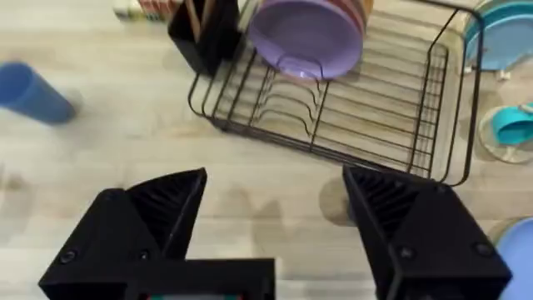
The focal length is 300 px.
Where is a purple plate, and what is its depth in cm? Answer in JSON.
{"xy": [304, 33], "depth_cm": 47.6}
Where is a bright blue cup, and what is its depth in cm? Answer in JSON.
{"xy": [30, 98], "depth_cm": 44.3}
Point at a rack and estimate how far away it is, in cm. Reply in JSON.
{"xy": [384, 119], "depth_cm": 52.3}
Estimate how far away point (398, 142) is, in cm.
50.9
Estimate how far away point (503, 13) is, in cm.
46.6
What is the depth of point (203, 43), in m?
0.45
